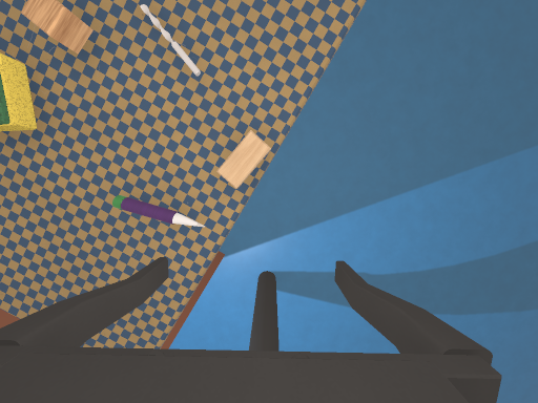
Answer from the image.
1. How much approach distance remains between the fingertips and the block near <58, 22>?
9.5 centimetres
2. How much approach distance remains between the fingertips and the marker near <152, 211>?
10.5 centimetres
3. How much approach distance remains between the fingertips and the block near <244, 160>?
10.4 centimetres
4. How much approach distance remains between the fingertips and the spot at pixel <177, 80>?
12.1 centimetres
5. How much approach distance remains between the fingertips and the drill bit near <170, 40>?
11.5 centimetres
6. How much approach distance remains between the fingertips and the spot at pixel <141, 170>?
12.0 centimetres
